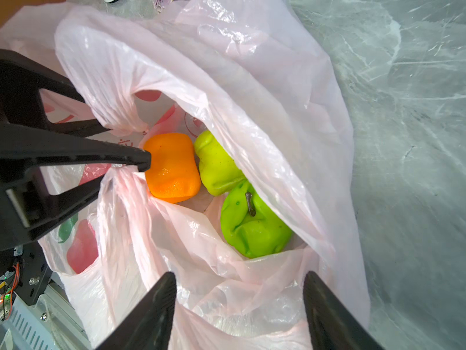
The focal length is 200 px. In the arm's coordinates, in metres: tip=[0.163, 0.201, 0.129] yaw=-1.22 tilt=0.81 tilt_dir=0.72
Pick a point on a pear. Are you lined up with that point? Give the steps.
Pear: pixel (217, 169)
Spot straight below the gripper: (262, 263)
Offset right in the picture ≈ -0.041 m
Offset up in the picture ≈ 0.071 m
Picture right, in the arm's axes = (cos(yaw), sin(yaw)) = (cos(-1.22), sin(-1.22)) = (0.344, -0.939)
Picture up, in the arm's axes = (-sin(yaw), cos(yaw)) = (0.939, 0.344)
Move = offset right × picture right + offset up × picture up = -0.041 × (0.344, -0.939) + 0.071 × (0.939, 0.344) = (0.053, 0.063) m
Target = tip + move = (0.163, 0.201) + (0.053, 0.063) = (0.216, 0.264) m
Distance to move = √(0.053² + 0.063²) = 0.082 m
Lined up (within 0.02 m)? 0.082 ≥ 0.02, so no
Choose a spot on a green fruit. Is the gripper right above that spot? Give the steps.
Green fruit: pixel (254, 230)
Spot straight below the gripper: (262, 263)
Offset right in the picture ≈ -0.005 m
Offset up in the picture ≈ 0.021 m
Picture right, in the arm's axes = (cos(yaw), sin(yaw)) = (cos(-1.22), sin(-1.22)) = (0.344, -0.939)
Picture up, in the arm's axes = (-sin(yaw), cos(yaw)) = (0.939, 0.344)
Move = offset right × picture right + offset up × picture up = -0.005 × (0.344, -0.939) + 0.021 × (0.939, 0.344) = (0.018, 0.012) m
Target = tip + move = (0.163, 0.201) + (0.018, 0.012) = (0.181, 0.213) m
Distance to move = √(0.018² + 0.012²) = 0.022 m
Lined up (within 0.02 m)? 0.022 ≥ 0.02, so no
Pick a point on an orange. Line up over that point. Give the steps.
Orange: pixel (171, 169)
Spot straight below the gripper: (262, 263)
Offset right in the picture ≈ -0.080 m
Offset up in the picture ≈ 0.071 m
Picture right, in the arm's axes = (cos(yaw), sin(yaw)) = (cos(-1.22), sin(-1.22)) = (0.344, -0.939)
Picture up, in the arm's axes = (-sin(yaw), cos(yaw)) = (0.939, 0.344)
Move = offset right × picture right + offset up × picture up = -0.080 × (0.344, -0.939) + 0.071 × (0.939, 0.344) = (0.039, 0.100) m
Target = tip + move = (0.163, 0.201) + (0.039, 0.100) = (0.202, 0.301) m
Distance to move = √(0.039² + 0.100²) = 0.107 m
Already lined up (within 0.02 m)? 0.107 ≥ 0.02, so no
